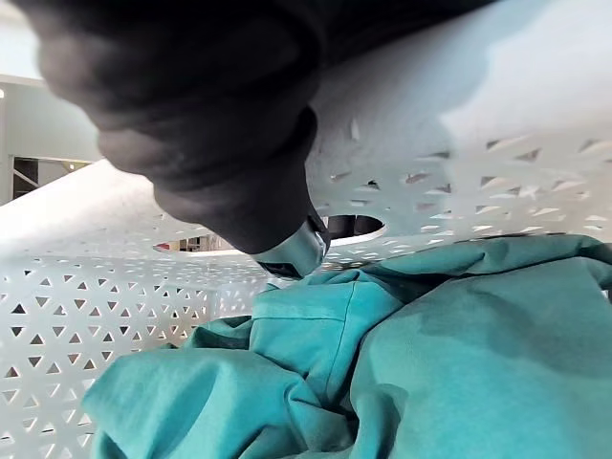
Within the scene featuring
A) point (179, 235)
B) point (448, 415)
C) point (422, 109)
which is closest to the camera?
point (422, 109)

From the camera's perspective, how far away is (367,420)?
0.304ft

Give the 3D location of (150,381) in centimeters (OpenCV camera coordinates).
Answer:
(-6.5, 6.2, 12.7)

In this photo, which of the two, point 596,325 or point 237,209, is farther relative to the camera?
point 596,325

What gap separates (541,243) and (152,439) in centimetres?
17.4

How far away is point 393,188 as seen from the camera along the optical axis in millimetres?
75

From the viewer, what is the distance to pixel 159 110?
40mm

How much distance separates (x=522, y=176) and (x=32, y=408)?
238mm

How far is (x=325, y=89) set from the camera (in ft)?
0.178

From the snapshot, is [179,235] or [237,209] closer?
[237,209]

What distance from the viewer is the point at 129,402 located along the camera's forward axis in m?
0.126

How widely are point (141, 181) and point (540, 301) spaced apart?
13.5 cm

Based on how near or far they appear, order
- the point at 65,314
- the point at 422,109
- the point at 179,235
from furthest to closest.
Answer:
the point at 65,314, the point at 179,235, the point at 422,109

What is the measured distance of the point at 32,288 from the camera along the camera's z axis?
0.154m

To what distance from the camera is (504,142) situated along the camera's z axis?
2.16 inches

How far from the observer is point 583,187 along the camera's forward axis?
0.073 m

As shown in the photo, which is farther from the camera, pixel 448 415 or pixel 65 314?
pixel 65 314

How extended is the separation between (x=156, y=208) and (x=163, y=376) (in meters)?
0.080

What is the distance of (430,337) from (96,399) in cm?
14.9

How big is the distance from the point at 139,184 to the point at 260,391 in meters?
0.088

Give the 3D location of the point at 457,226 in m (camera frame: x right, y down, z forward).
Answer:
(0.057, -0.005, 0.103)

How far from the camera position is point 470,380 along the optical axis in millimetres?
88

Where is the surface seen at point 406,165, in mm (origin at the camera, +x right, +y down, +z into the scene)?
(24, -16, 63)
